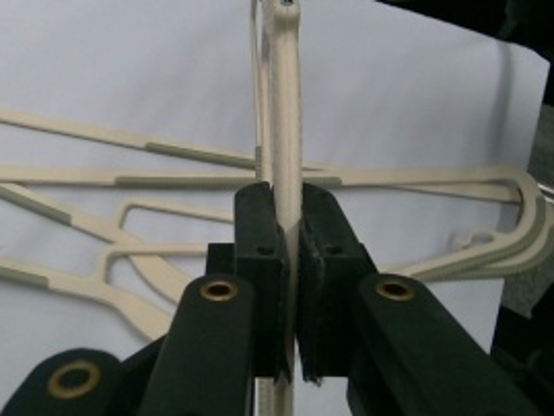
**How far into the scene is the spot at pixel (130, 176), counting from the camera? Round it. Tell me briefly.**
29 cm, roughly.

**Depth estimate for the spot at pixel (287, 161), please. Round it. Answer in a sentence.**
The spot at pixel (287, 161) sits about 9 cm away.

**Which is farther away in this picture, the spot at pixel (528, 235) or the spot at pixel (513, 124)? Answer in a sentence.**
The spot at pixel (513, 124) is farther.

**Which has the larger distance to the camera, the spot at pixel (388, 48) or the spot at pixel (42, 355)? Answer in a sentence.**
I'd go with the spot at pixel (388, 48).

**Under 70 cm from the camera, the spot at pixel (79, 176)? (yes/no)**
Yes.

